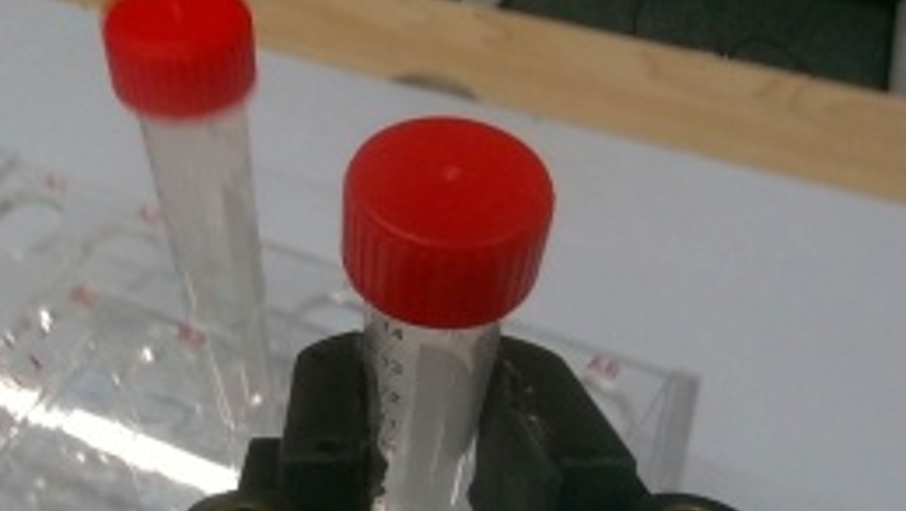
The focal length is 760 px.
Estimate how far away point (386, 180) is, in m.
0.06
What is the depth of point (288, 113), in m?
0.29
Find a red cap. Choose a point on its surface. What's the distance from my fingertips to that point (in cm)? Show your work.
Where the fingertips would meet: pixel (409, 404), depth ≈ 11.2 cm
Red cap: pixel (449, 194), depth ≈ 6.0 cm
Forward = object depth − fingertip depth = 6.0 − 11.2 = -5.2 cm
Right of the fingertips ≈ -0.1 cm
Down from the fingertips ≈ -2.0 cm
Straight-line distance = √(forward² + right² + down²) = √((-5.2)² + (-0.1)² + (-2.0)²) = 5.6 cm
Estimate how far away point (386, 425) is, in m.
0.09
